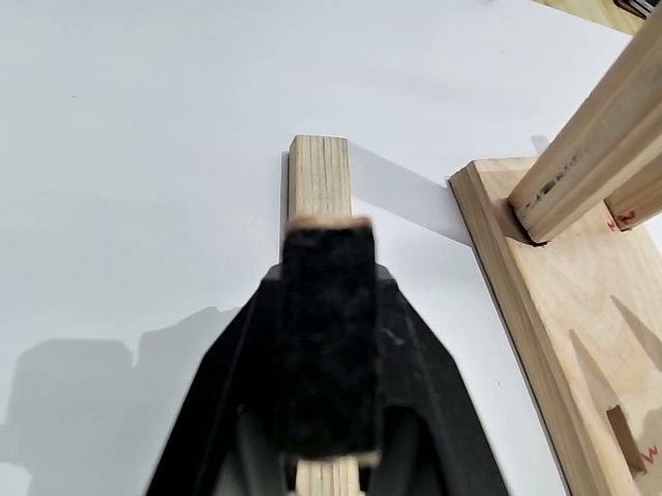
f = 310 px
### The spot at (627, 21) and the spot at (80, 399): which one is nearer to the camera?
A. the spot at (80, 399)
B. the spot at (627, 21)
A.

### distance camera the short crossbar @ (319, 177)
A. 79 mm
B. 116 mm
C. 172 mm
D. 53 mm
C.

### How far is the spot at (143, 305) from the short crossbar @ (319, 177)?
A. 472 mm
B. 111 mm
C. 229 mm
B.

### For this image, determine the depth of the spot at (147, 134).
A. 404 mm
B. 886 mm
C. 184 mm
C.

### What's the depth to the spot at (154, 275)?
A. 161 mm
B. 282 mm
A.

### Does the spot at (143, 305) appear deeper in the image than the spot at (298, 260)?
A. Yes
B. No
A.

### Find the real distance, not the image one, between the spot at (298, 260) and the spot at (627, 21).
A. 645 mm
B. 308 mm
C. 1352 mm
A.

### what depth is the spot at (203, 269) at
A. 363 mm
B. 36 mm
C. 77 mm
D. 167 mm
D.

